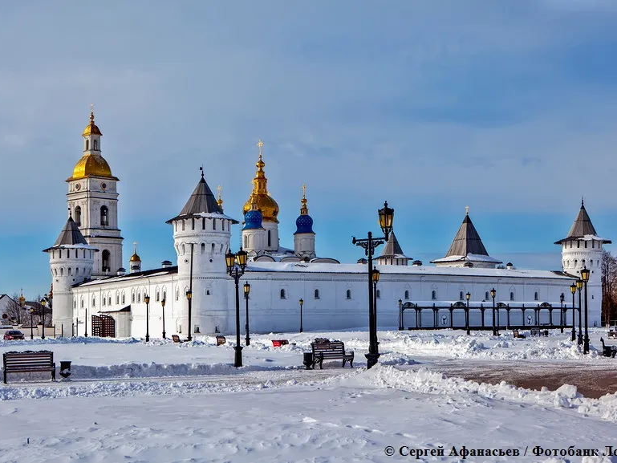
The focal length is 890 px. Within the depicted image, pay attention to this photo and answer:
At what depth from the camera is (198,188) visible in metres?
56.4

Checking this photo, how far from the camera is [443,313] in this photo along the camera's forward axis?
207ft

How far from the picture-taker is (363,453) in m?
9.05

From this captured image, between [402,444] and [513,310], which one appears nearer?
[402,444]

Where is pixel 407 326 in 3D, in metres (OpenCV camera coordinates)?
(7.01, 6.73, 62.56)

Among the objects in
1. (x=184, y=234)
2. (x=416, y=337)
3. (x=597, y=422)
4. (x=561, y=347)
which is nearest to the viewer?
(x=597, y=422)

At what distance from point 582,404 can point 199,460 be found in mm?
6144

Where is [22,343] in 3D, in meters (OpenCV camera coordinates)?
(-11.88, 4.67, 36.70)

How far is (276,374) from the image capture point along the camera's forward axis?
20.7 meters

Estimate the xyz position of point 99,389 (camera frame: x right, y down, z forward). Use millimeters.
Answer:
(-3841, 2899, 16204)

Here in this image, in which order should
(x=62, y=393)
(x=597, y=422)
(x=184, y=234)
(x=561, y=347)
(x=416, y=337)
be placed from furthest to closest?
(x=184, y=234) → (x=416, y=337) → (x=561, y=347) → (x=62, y=393) → (x=597, y=422)

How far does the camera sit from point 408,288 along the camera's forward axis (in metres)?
63.5

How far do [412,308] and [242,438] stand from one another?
5278 centimetres

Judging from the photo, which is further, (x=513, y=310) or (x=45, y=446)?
(x=513, y=310)

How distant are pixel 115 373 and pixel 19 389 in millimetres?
4300

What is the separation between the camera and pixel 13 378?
1962cm

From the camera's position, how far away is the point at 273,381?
18.2 m

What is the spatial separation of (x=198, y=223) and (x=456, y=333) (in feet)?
57.1

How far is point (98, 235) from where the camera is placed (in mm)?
79524

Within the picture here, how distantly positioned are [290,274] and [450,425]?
48.5 meters

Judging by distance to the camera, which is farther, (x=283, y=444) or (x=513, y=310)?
(x=513, y=310)

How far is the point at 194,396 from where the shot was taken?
14268mm

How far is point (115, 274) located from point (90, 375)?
60.2 metres
